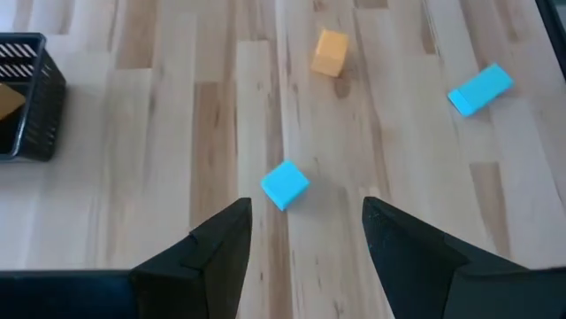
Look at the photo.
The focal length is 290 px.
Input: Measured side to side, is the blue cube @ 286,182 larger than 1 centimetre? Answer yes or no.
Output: Yes
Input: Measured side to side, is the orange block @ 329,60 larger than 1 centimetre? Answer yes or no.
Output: Yes
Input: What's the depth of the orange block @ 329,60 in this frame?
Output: 28 centimetres
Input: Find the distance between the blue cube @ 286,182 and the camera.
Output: 24 centimetres
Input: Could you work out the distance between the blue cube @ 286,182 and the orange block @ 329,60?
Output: 13 centimetres
